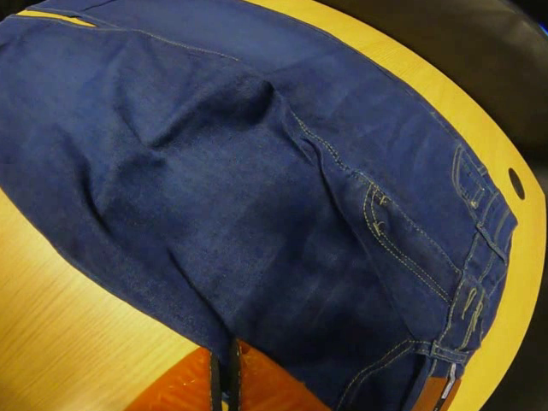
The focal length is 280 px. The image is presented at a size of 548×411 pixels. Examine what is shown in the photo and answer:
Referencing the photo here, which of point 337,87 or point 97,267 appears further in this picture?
point 337,87

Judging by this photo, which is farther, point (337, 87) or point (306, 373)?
point (337, 87)

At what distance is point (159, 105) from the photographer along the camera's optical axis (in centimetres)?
15.7

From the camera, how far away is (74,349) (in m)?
0.10

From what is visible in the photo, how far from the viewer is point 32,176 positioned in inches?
5.02

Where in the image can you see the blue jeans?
(238,174)

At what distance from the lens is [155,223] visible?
0.14 meters

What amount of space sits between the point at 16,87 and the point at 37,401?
295 mm

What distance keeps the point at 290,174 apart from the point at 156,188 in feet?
0.26

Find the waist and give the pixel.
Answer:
(474, 276)

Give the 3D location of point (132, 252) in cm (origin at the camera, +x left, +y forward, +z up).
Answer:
(7.5, 13.1, -2.8)

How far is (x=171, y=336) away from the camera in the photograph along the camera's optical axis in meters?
0.12

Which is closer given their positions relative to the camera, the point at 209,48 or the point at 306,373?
the point at 306,373

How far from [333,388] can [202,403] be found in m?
0.10

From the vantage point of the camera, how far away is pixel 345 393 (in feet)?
0.42

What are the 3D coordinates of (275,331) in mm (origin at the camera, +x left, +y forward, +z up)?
(-3, 132, -76)

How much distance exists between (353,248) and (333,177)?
51 mm

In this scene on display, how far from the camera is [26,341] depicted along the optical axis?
9.4cm

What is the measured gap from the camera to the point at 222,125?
0.541 ft
